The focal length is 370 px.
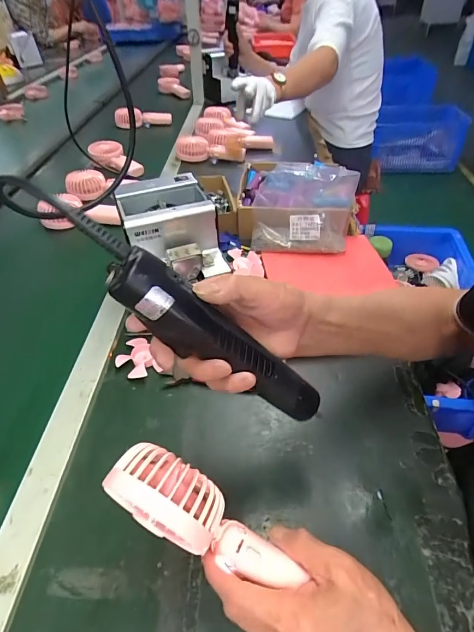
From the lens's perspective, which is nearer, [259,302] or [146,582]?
[259,302]

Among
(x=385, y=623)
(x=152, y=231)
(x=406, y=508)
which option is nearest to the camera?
(x=385, y=623)

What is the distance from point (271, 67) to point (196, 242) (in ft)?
3.690

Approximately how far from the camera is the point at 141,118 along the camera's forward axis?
1125 millimetres

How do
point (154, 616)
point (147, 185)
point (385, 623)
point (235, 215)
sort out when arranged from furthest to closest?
point (235, 215) → point (147, 185) → point (154, 616) → point (385, 623)

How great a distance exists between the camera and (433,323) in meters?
0.381

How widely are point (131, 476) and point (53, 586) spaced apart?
161 millimetres

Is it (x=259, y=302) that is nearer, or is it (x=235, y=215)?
(x=259, y=302)

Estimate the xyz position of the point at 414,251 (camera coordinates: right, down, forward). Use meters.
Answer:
(0.479, -0.173, 0.997)

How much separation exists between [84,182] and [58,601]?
74.5cm

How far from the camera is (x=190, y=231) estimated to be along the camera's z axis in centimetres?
51.1

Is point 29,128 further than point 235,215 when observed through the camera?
Yes

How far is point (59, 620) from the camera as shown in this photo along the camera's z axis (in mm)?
300

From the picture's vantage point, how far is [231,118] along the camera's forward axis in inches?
41.67

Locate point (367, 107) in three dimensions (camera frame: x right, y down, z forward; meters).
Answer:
(0.377, -0.600, 1.062)

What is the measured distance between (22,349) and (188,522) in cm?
55.7

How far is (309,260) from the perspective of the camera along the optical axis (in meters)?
0.641

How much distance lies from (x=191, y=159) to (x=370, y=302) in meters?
0.731

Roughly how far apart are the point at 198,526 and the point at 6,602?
20.2 cm

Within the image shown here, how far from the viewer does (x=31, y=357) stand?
0.672 m

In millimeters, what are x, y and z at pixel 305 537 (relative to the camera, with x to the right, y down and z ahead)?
(52, 168, 279)

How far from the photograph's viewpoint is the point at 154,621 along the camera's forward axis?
29.8cm

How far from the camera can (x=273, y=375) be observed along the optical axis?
0.292 metres
